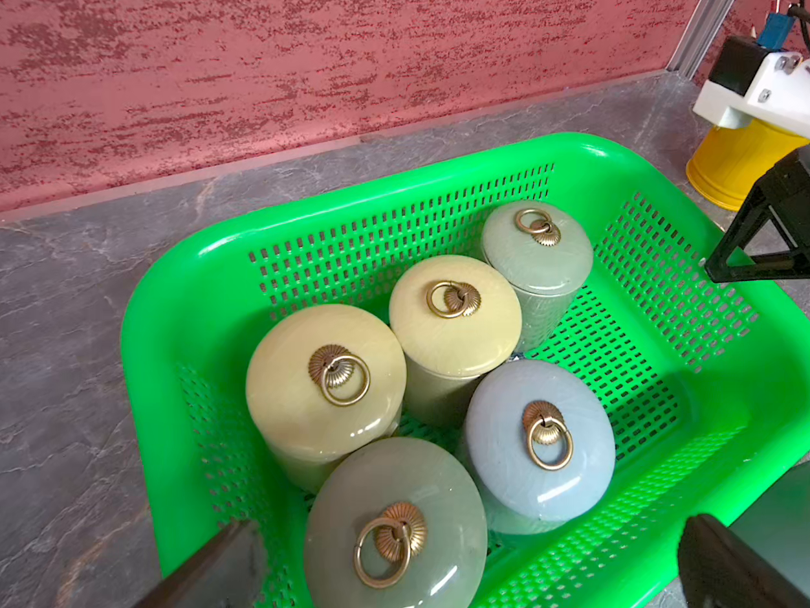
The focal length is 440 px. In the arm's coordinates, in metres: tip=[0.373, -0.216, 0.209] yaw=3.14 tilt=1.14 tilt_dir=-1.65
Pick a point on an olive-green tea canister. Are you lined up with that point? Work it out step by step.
Olive-green tea canister: at (395, 544)
Where the gripper would land if lowered vertically: (428, 592)
Error right in the picture ≈ -0.015 m
Error up in the picture ≈ 0.015 m
Picture right, in the arm's axes = (cos(yaw), sin(yaw)) = (cos(3.14), sin(3.14)) = (-1.000, 0.002)
Picture up, in the arm's axes = (-sin(yaw), cos(yaw)) = (-0.002, -1.000)
Move = error right × picture right + error up × picture up = -0.015 × (-1.000, 0.002) + 0.015 × (-0.002, -1.000) = (0.015, -0.015) m
Target = tip + move = (0.373, -0.216) + (0.015, -0.015) = (0.388, -0.231) m
Length of the move = √(0.015² + (-0.015)²) = 0.021 m
Lined up (within 0.02 m)? 0.021 ≥ 0.02, so no
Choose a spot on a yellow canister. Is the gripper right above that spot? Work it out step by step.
Yellow canister: at (323, 382)
Where the gripper would land if lowered vertically: (428, 592)
Error right in the picture ≈ -0.057 m
Error up in the picture ≈ 0.080 m
Picture right, in the arm's axes = (cos(yaw), sin(yaw)) = (cos(3.14), sin(3.14)) = (-1.000, 0.002)
Picture up, in the arm's axes = (-sin(yaw), cos(yaw)) = (-0.002, -1.000)
Move = error right × picture right + error up × picture up = -0.057 × (-1.000, 0.002) + 0.080 × (-0.002, -1.000) = (0.057, -0.080) m
Target = tip + move = (0.373, -0.216) + (0.057, -0.080) = (0.430, -0.296) m
Length of the move = √(0.057² + (-0.080)²) = 0.098 m
Lined up (within 0.02 m)? 0.098 ≥ 0.02, so no
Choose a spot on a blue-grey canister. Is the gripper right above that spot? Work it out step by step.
Blue-grey canister: at (539, 443)
Where the gripper would land if lowered vertically: (428, 592)
Error right in the picture ≈ 0.053 m
Error up in the picture ≈ 0.059 m
Picture right, in the arm's axes = (cos(yaw), sin(yaw)) = (cos(3.14), sin(3.14)) = (-1.000, 0.002)
Picture up, in the arm's axes = (-sin(yaw), cos(yaw)) = (-0.002, -1.000)
Move = error right × picture right + error up × picture up = 0.053 × (-1.000, 0.002) + 0.059 × (-0.002, -1.000) = (-0.053, -0.059) m
Target = tip + move = (0.373, -0.216) + (-0.053, -0.059) = (0.320, -0.275) m
Length of the move = √((-0.053)² + (-0.059)²) = 0.079 m
Lined up (within 0.02 m)? 0.079 ≥ 0.02, so no
